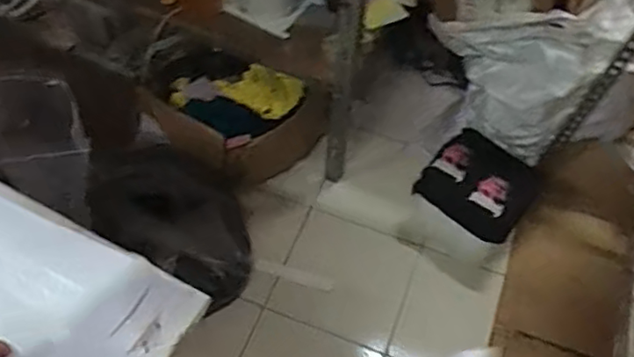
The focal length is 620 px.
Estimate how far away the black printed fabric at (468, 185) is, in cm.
148.5
